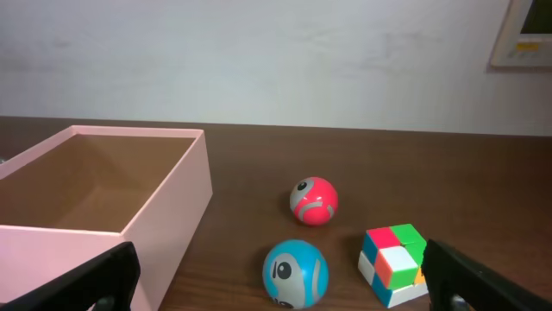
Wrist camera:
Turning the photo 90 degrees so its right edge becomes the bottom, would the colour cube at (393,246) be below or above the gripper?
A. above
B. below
B.
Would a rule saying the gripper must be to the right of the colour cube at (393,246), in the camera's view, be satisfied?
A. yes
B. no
B.
